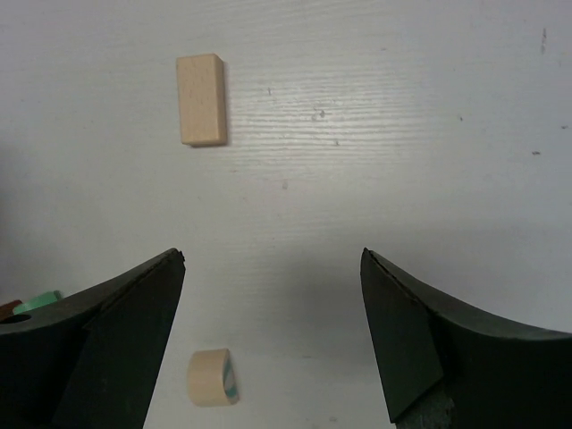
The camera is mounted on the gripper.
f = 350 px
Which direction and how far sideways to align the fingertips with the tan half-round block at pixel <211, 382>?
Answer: 49 millimetres left
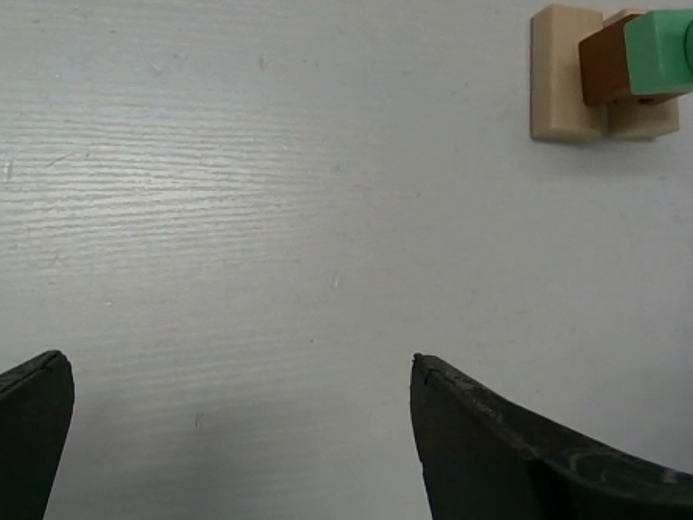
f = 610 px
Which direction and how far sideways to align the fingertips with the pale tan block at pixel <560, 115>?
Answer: 143 millimetres right
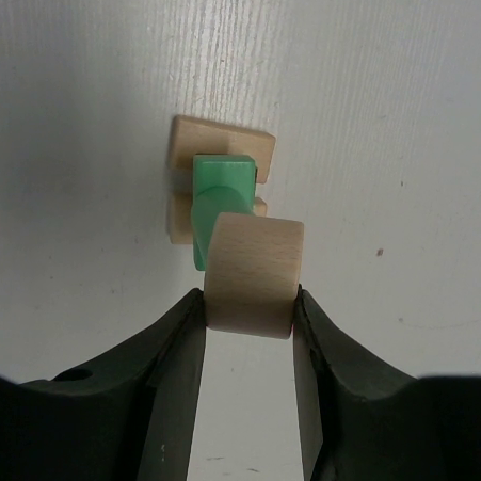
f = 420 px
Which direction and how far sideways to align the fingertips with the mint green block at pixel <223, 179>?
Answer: 16 millimetres left
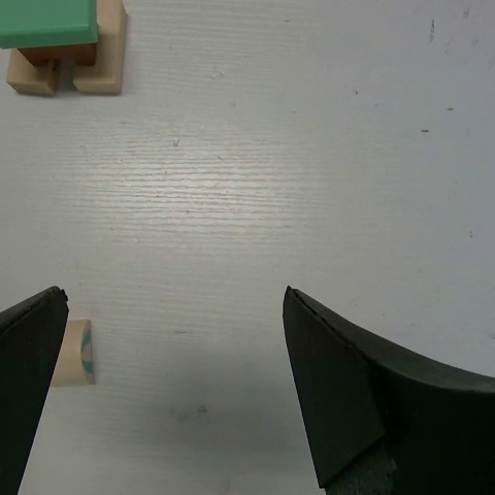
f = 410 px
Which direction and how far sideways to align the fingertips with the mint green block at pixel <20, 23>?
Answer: 92 millimetres left
